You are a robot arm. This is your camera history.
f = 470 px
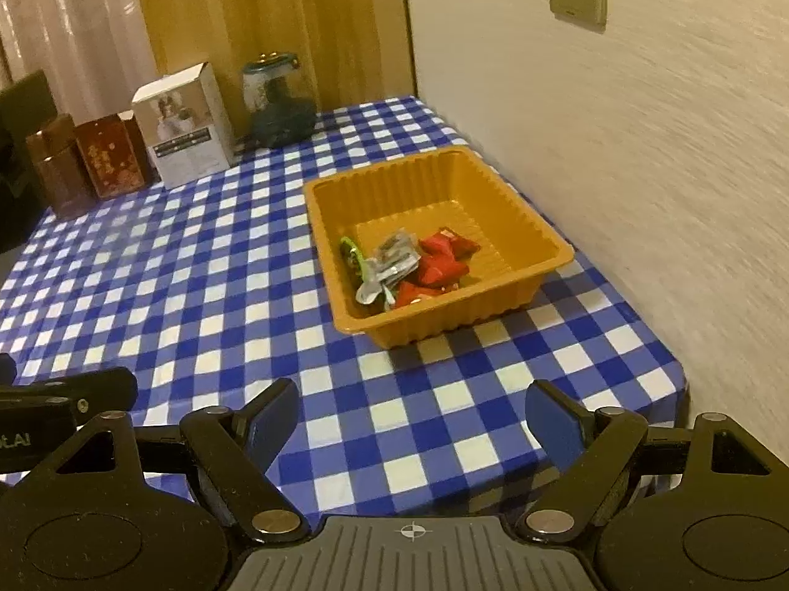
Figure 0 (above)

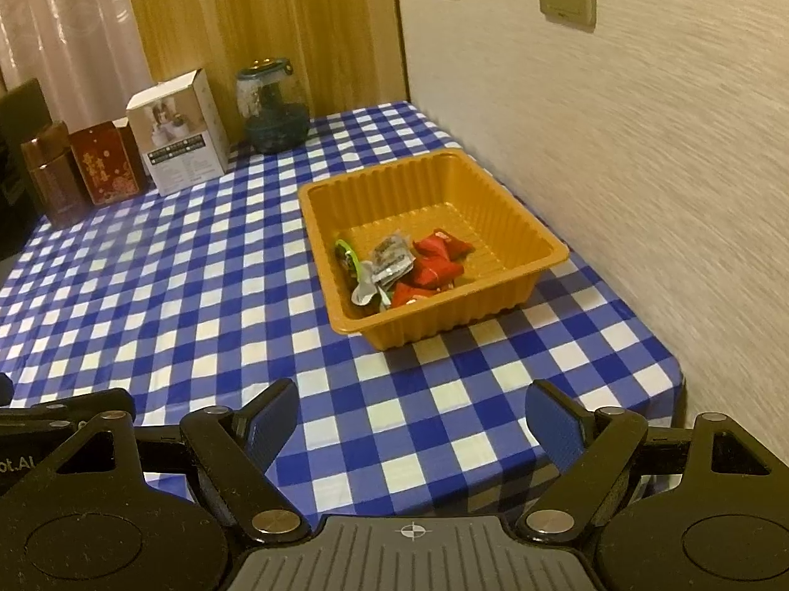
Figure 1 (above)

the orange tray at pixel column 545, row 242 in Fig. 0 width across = 8.4 inches.
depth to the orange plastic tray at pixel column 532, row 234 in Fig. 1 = 17.1 inches.
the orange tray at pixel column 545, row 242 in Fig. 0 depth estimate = 16.5 inches.
